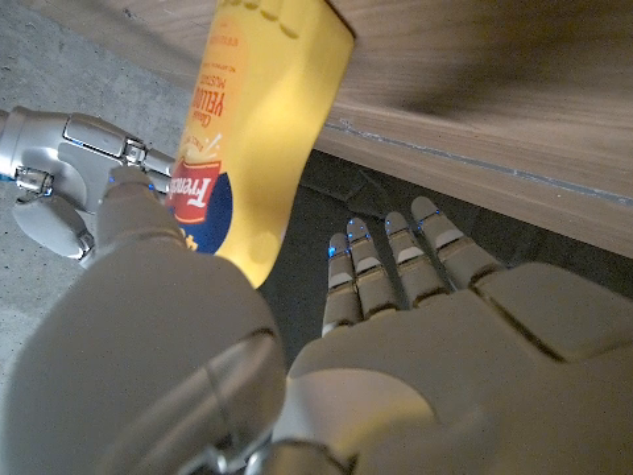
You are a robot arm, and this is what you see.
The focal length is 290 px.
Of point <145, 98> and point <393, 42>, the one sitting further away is point <145, 98>.
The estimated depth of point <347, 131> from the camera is 378mm.
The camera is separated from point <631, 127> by 115mm.
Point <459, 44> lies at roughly 116mm from the camera.
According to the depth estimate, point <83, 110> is 711mm from the camera.
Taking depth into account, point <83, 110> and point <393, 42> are 815mm apart.
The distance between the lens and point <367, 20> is 131mm.
